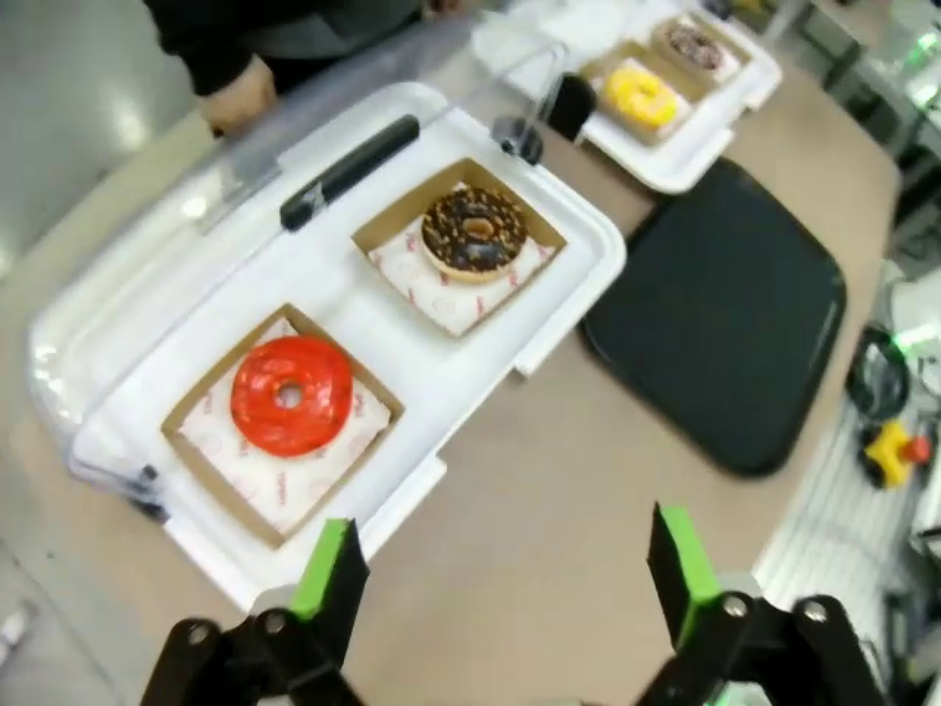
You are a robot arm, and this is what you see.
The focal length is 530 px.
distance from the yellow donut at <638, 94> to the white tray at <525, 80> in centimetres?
Around 22.3 centimetres.
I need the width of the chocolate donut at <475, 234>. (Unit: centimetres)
About 8.9 centimetres.
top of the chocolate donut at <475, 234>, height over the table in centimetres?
Its top is 4.0 centimetres up.
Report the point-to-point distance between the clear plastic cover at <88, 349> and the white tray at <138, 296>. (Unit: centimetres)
Around 4.1 centimetres, point to point.
